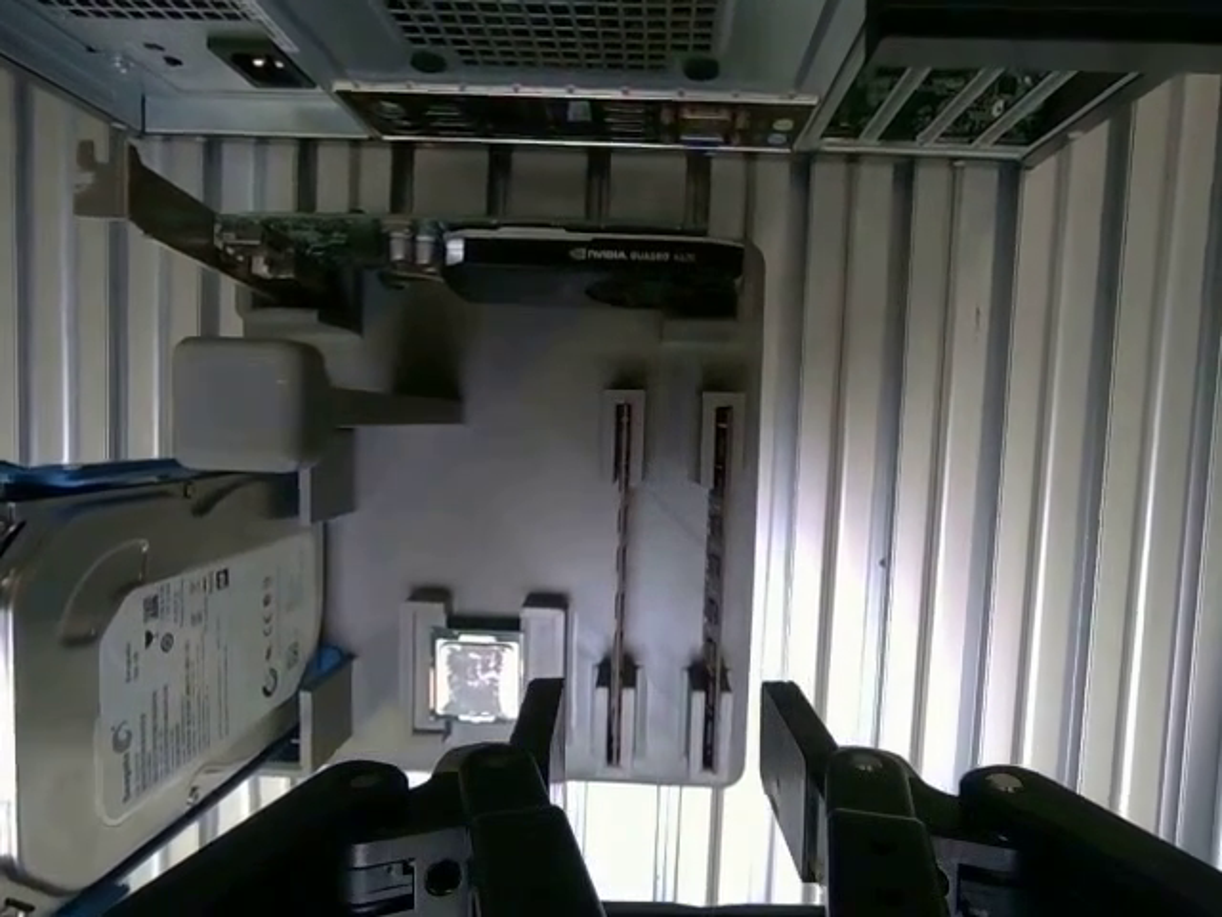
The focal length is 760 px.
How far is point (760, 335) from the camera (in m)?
0.291
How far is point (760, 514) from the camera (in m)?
0.298
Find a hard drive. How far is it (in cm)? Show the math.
Pixel: (163, 602)
Endpoints: (161, 484), (161, 831)
Size in the image = 831 - 484 = 347 px
Actual size ≈ 9.7 cm
Distance = focal length × actual size / size in the image = 760 × 9.7 / 347 = 21.2 cm
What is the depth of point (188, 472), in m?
0.220
